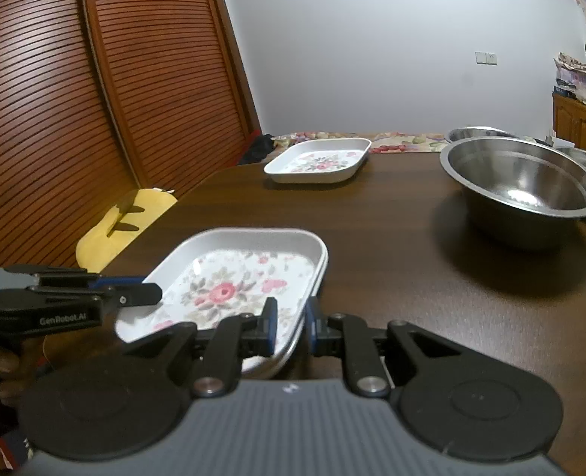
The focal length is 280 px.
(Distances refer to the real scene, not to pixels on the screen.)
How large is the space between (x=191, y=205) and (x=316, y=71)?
1.955 meters

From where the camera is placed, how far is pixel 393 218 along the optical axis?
0.268 m

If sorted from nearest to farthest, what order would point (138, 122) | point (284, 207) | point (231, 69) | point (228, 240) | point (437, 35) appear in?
1. point (228, 240)
2. point (284, 207)
3. point (138, 122)
4. point (231, 69)
5. point (437, 35)

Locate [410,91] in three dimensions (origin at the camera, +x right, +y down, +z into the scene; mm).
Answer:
(865, -1080, 1714)

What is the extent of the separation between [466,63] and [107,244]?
7.450 feet

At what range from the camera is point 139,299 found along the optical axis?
18.6 cm

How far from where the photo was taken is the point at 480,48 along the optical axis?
1.278 m

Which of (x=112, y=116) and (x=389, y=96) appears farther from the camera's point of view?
(x=389, y=96)

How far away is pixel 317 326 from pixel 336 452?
0.219 ft

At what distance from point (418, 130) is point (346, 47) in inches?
32.57

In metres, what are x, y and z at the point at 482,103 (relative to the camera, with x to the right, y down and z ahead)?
(1.388, -0.992, 1.518)

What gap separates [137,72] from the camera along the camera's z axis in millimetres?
747

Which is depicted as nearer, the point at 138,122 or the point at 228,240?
the point at 228,240

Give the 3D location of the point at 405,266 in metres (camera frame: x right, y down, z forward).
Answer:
(0.089, 0.022, 0.208)

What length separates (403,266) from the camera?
0.685 ft

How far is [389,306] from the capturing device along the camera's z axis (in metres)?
0.180

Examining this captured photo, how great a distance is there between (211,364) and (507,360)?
16.2 cm

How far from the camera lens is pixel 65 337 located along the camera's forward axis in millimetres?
216

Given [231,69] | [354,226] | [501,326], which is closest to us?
[501,326]

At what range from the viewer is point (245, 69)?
2.082 m

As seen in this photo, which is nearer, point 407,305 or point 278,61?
point 407,305

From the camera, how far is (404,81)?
1689 mm

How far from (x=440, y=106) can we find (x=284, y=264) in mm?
2089
